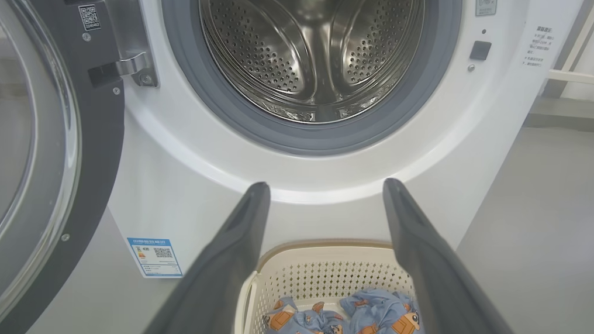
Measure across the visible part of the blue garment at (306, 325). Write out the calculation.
Physical size ≈ 12.6 cm
Edges: (266, 325), (347, 325)
Size in pixels = 347 - 266 = 81 px
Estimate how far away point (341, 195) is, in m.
0.45
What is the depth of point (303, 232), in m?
0.48
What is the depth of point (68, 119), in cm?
18.0
